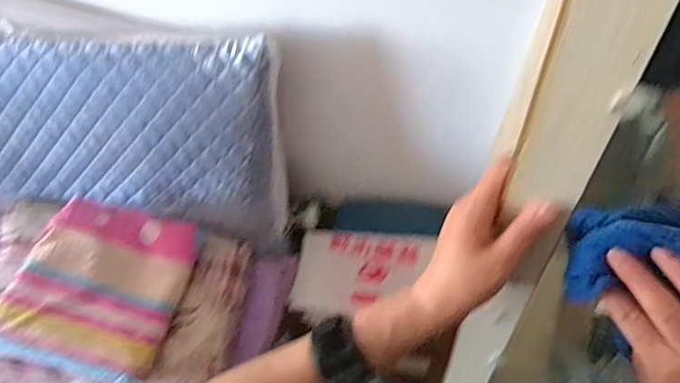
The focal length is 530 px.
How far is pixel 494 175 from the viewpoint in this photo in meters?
0.377

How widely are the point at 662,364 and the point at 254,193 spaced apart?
2.661ft

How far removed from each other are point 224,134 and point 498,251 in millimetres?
708

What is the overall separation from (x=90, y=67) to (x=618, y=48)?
2.983 ft

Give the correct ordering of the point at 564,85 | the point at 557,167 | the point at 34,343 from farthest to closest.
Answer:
the point at 34,343
the point at 557,167
the point at 564,85

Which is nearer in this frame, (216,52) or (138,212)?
(216,52)

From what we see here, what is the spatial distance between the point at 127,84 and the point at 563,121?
0.818 m

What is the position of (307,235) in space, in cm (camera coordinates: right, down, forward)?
(-7.6, 10.3, 124.0)

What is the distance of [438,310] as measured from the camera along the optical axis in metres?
0.384

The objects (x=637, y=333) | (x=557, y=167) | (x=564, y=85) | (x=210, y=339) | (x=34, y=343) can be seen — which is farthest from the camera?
(x=210, y=339)

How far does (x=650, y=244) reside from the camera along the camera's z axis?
1.163 feet

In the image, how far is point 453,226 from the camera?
390 mm

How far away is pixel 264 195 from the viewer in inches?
43.01

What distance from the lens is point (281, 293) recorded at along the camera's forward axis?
118.9 cm

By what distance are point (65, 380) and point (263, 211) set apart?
483 mm

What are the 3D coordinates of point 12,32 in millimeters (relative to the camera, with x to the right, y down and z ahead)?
(-580, -282, 927)

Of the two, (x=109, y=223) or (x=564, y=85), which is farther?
(x=109, y=223)

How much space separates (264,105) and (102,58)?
0.298 m

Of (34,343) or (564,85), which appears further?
(34,343)

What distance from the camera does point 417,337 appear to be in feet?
1.276

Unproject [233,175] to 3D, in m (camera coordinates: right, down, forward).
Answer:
(-0.208, -0.032, 1.033)

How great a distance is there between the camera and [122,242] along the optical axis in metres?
0.973

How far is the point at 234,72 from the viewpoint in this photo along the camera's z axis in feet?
3.007
